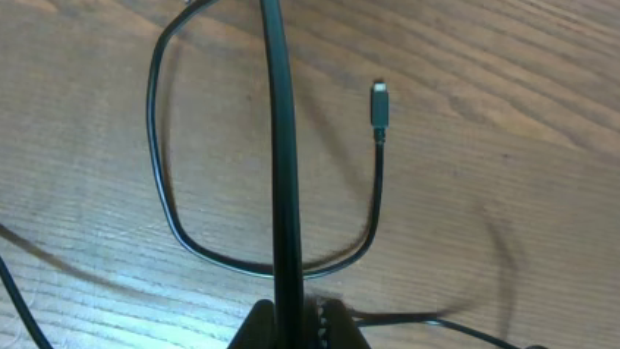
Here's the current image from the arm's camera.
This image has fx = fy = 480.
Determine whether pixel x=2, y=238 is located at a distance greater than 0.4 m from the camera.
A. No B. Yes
A. No
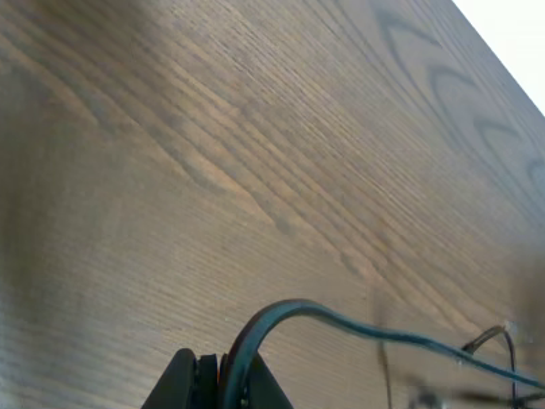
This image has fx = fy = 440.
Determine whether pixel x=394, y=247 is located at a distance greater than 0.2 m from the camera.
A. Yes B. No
A. Yes
